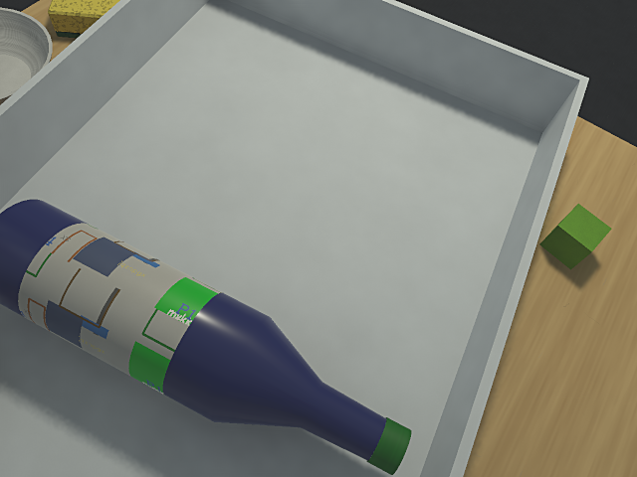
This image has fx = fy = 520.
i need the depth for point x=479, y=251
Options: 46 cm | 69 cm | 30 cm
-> 46 cm
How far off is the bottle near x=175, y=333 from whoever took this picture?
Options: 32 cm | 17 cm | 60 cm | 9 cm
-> 32 cm
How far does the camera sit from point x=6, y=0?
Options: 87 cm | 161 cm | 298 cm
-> 161 cm
